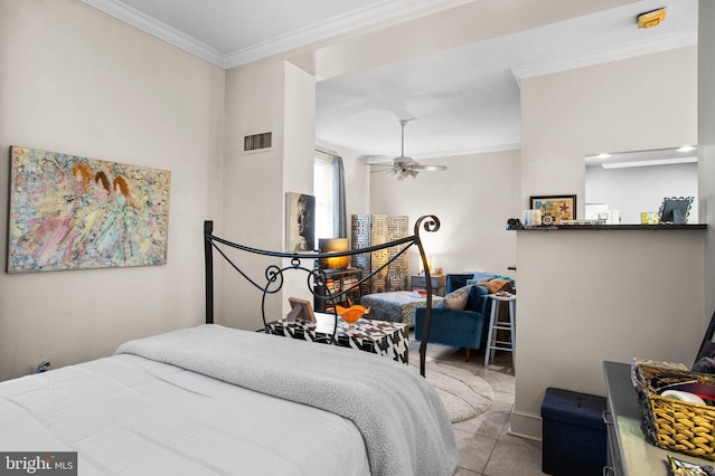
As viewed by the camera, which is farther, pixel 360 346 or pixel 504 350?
pixel 504 350

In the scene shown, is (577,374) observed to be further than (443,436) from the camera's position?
Yes

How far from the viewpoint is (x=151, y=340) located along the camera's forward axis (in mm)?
1997

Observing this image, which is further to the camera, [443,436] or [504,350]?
[504,350]

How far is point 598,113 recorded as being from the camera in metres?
3.50

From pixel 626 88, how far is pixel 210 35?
11.4 ft

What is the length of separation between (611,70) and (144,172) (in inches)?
154

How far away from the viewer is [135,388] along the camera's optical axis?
1.52m

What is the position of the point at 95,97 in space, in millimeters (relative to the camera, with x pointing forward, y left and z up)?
(2672, 1755, 941)

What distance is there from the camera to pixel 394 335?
8.40ft

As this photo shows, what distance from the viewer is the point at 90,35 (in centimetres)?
264

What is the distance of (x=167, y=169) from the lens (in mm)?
3109

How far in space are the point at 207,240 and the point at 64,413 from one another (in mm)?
1396

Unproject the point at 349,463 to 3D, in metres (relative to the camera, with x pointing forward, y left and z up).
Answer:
(1.17, 0.02, -0.66)

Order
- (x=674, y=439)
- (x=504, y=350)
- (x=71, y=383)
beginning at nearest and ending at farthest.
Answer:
(x=674, y=439)
(x=71, y=383)
(x=504, y=350)

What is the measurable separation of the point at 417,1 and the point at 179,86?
1.94 meters

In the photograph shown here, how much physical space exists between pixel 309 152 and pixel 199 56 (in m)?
1.19

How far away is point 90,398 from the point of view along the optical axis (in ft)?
4.66

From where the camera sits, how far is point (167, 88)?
3.10m

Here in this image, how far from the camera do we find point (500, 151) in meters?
6.95

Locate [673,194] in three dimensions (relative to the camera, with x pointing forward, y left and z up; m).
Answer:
(3.47, -2.76, 0.38)

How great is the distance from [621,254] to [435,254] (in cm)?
524

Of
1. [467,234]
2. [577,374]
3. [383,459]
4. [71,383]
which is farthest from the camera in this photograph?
[467,234]
